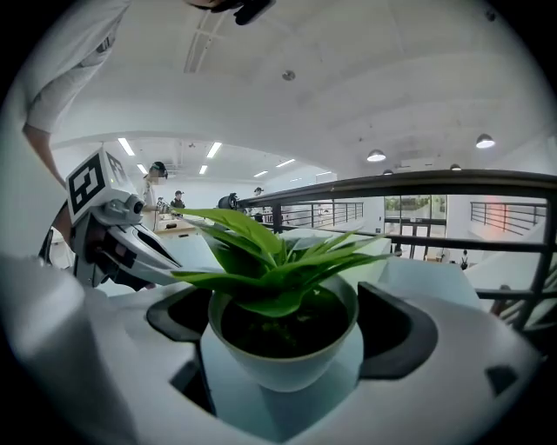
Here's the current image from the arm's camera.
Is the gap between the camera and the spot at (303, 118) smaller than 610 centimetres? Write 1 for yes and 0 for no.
1
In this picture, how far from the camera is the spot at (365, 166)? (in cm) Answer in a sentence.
The estimated depth of the spot at (365, 166) from the camera is 596.7 centimetres.
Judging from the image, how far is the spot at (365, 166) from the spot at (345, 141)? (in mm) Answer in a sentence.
Going straight from the spot at (365, 166) to the spot at (345, 141) covers 2567 millimetres.
